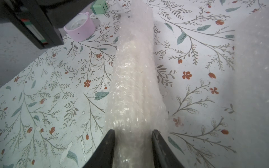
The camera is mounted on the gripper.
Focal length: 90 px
[INFO] distant one of the spot at pixel (24, 32), the pink round timer at pixel (79, 28): pink round timer at pixel (79, 28)
[INFO] distant one of the spot at pixel (115, 19), the spot at pixel (55, 114): spot at pixel (115, 19)
[INFO] distant one of the spot at pixel (71, 64), the spot at pixel (41, 104): spot at pixel (71, 64)
[INFO] camera-to-spot at pixel (53, 55) distance (centimeters): 29.3
[INFO] camera depth of the spot at pixel (107, 15) (centimeters): 32.9
[INFO] range the spot at pixel (71, 64) to the pink round timer at pixel (79, 28) (centimeters): 9.9
[INFO] straight-line distance the spot at pixel (115, 19) to the spot at pixel (55, 114) (centimeters): 29.5
